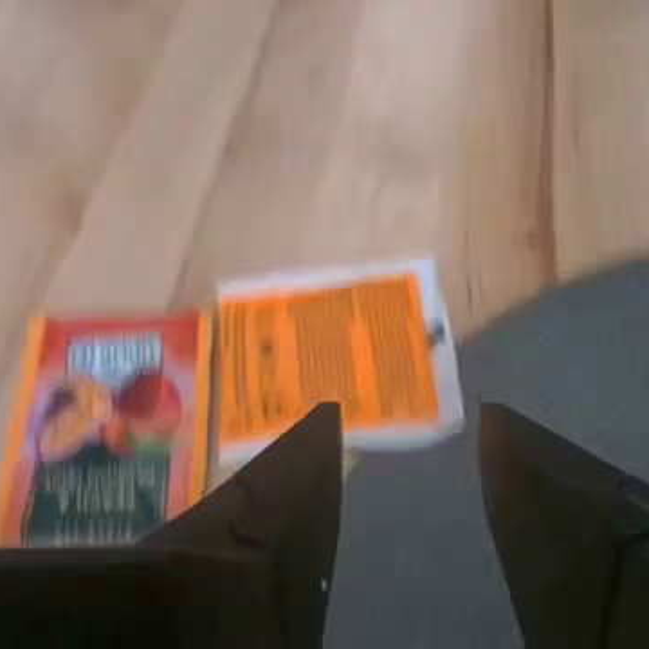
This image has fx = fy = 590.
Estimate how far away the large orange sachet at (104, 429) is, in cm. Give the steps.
True size ≈ 6.4 cm
Edges: (9, 429), (206, 429)
Size in pixels = 206 - 9 = 197 px
Depth = focal length · true size / size in pixels = 590 · 6.4 / 197 = 19.2 cm
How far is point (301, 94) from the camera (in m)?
0.260
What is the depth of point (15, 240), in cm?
22.4
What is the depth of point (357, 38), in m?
0.278
